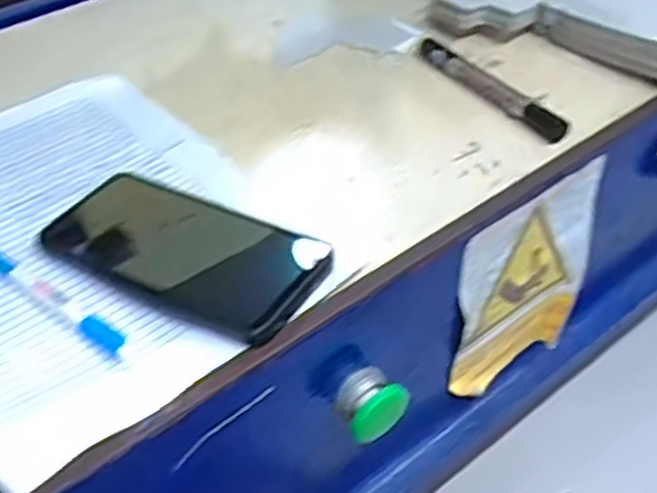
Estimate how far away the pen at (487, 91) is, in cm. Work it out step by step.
Opposite edges: (420, 42), (563, 135)
Real size parallel to the image plane ≈ 12.1 cm
Apparent size = √((563 − 420)² + (135 − 42)²) = 171 px
Focal length ≈ 770 px
Depth = focal length × real size / apparent size = 770 × 12.1 / 171 = 54.5 cm
